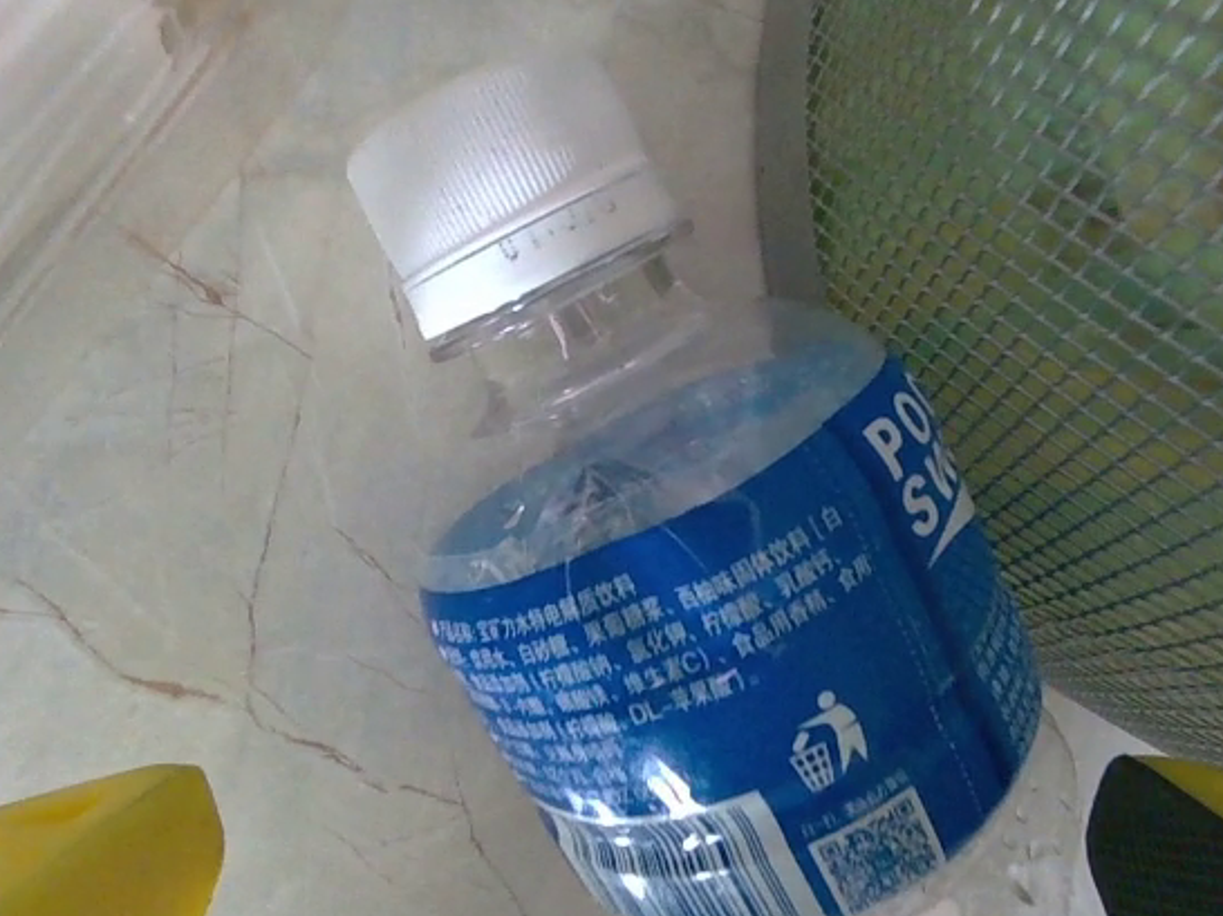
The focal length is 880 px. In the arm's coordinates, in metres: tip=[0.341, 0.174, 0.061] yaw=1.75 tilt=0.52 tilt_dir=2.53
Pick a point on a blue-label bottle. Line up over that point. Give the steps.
Blue-label bottle: at (722, 677)
Where the gripper would land: (655, 809)
Offset right in the picture ~ -0.001 m
Offset up in the picture ~ 0.019 m
Picture right, in the arm's axes = (cos(yaw), sin(yaw)) = (cos(1.75), sin(1.75)) = (-0.178, 0.984)
Picture up, in the arm's axes = (-sin(yaw), cos(yaw)) = (-0.984, -0.178)
Move = offset right * picture right + offset up * picture up = -0.001 * (-0.178, 0.984) + 0.019 * (-0.984, -0.178) = (-0.019, -0.004) m
New position = tip + move = (0.341, 0.174) + (-0.019, -0.004) = (0.322, 0.170) m
Length of the move = sqrt((-0.019)**2 + (-0.004)**2) = 0.019 m
Lined up already (within 0.02 m)? 0.019 < 0.02, so yes
